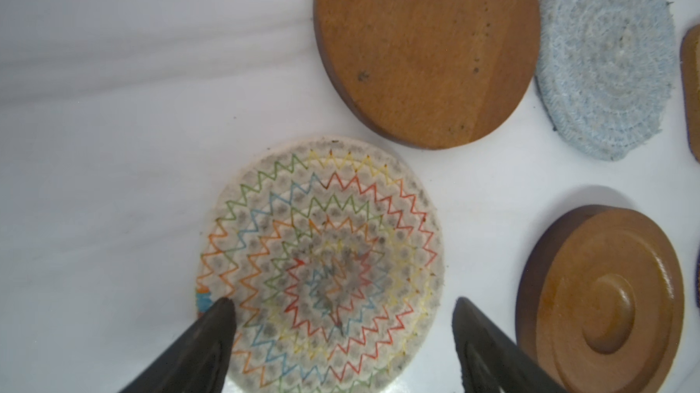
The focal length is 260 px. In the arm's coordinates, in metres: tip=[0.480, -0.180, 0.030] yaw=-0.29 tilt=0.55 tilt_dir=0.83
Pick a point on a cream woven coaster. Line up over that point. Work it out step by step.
Cream woven coaster: pixel (321, 245)
Where the gripper would land: (339, 302)
Gap right in the picture ≈ -0.008 m
Gap up in the picture ≈ 0.022 m
Picture right, in the arm's axes = (cos(yaw), sin(yaw)) = (cos(-0.29), sin(-0.29)) = (0.958, -0.286)
Picture up, in the arm's axes = (-sin(yaw), cos(yaw)) = (0.286, 0.958)
Move = gap right × picture right + gap up × picture up = -0.008 × (0.958, -0.286) + 0.022 × (0.286, 0.958) = (-0.001, 0.023) m
Goal = tip + move = (0.480, -0.180) + (-0.001, 0.023) = (0.479, -0.157) m
Length of the move = √((-0.001)² + 0.023²) = 0.023 m
Lined up before the move (within 0.02 m)? 0.023 ≥ 0.02, so no
